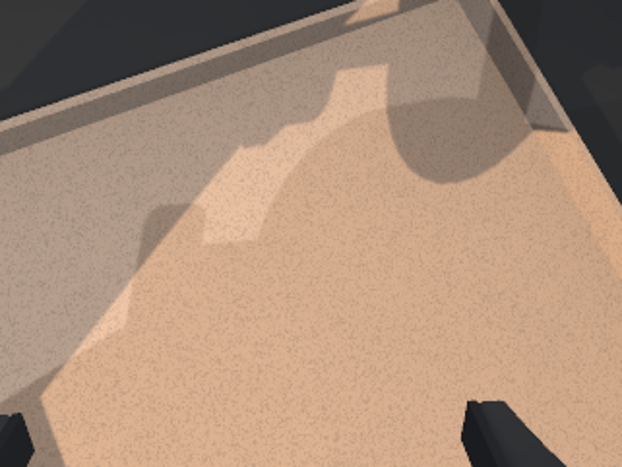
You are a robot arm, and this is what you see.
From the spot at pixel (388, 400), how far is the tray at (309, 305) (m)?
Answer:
~0.047 m
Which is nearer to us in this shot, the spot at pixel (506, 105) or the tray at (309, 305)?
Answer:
the tray at (309, 305)
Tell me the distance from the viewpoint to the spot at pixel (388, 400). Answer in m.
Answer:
~0.187 m
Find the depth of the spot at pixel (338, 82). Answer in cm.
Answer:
~21.3 cm
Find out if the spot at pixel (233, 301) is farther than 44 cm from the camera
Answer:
no
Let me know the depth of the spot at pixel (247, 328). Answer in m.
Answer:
~0.184 m
